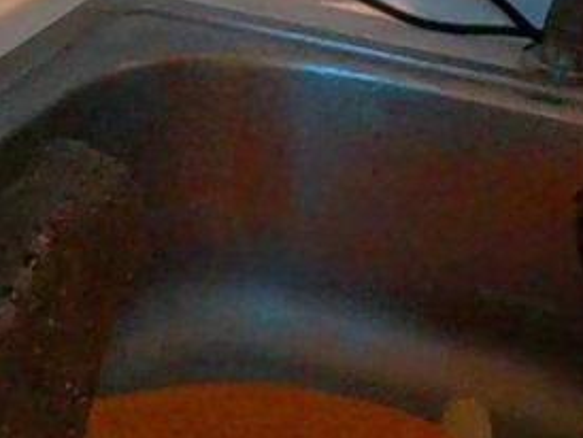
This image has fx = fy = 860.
(1) what depth is point (x=539, y=115) at
Measure in cm. Round it.
Solution: 42 cm
(2) How far does point (x=224, y=71) lie from the point of view of this shot (cm)? Round it.
Solution: 43 cm
(3) Point (x=392, y=277): how much farther than point (x=62, y=56) (cm)? Round it.
Solution: 8 cm
(4) i need the depth for point (x=271, y=186)
Measure in cm. Round it.
Solution: 46 cm
(5) point (x=35, y=47) further than 31 cm from cam
Reply YES or NO.
Solution: YES
(6) What's the spatial distance between point (x=271, y=186) and point (x=62, y=56) (cm)? Round it.
Solution: 13 cm
(7) How far from point (x=539, y=115) is point (x=290, y=75) (cm)? Round it.
Solution: 13 cm
